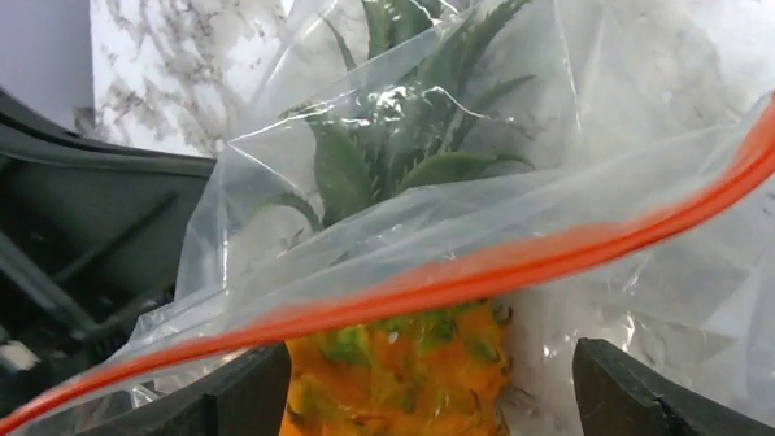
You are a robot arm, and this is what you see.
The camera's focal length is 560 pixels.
1. Nudging the leaf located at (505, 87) so it sits further from the image's vertical centre line means moving it which way, right or left?
right
2. After the wrist spins the camera 360 degrees about its viewing axis, where does the leaf appear, right or left?
right
